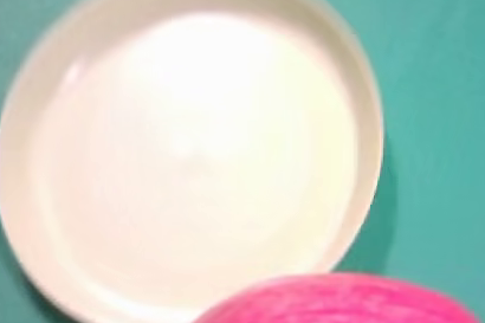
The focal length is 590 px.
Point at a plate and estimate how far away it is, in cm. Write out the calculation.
Pixel: (189, 144)
Edges: (2, 225), (367, 59)
Size in the image = √((367 - 2)² + (225 - 59)²) = 401 px
True size ≈ 18.8 cm
Depth = focal length · true size / size in the image = 590 · 18.8 / 401 = 27.7 cm
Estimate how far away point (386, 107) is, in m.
0.30
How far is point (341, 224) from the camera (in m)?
0.27
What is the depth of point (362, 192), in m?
0.28
